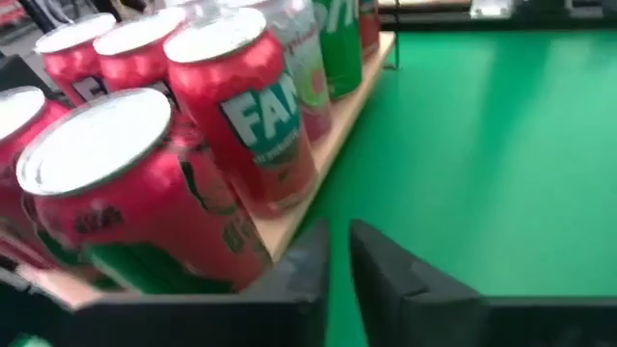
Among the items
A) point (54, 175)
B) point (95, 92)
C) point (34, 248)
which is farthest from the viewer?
point (95, 92)

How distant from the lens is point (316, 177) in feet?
0.79

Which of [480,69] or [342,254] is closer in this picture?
[342,254]

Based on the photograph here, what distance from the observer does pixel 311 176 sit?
0.23 m

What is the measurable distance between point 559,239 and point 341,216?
160 mm

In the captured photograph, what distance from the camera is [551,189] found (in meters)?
0.25

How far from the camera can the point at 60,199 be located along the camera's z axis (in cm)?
10.4

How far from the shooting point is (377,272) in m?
0.07

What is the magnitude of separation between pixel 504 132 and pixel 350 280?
0.690ft

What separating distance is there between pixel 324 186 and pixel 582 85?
29.2 cm

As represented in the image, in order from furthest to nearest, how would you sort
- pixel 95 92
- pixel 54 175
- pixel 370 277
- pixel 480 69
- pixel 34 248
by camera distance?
pixel 480 69
pixel 95 92
pixel 34 248
pixel 54 175
pixel 370 277

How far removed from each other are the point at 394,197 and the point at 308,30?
15.4 centimetres

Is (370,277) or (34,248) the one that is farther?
(34,248)

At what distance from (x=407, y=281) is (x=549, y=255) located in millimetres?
213

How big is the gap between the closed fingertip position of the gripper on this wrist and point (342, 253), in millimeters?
145

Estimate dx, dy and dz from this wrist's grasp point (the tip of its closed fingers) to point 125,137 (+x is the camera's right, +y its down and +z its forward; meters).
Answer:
(-0.079, -0.033, 0.006)

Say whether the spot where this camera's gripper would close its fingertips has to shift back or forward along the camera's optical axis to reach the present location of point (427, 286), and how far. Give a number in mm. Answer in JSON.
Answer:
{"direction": "back", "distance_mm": 49}

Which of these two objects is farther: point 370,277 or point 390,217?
point 390,217

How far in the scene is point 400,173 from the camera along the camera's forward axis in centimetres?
29.2

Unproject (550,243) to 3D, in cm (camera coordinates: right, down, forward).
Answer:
(17.1, 4.8, 22.0)

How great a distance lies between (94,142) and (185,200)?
3.9cm

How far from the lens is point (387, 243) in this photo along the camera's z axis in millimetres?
83

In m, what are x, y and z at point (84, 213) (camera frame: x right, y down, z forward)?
(-0.079, 0.013, 0.107)

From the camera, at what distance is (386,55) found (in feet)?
1.21

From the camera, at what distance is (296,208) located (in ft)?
0.76

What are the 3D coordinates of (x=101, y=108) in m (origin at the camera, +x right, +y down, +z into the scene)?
(-0.088, -0.028, 0.129)

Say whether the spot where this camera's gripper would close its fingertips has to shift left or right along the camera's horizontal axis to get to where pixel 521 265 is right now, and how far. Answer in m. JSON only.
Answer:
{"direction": "right", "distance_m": 0.136}
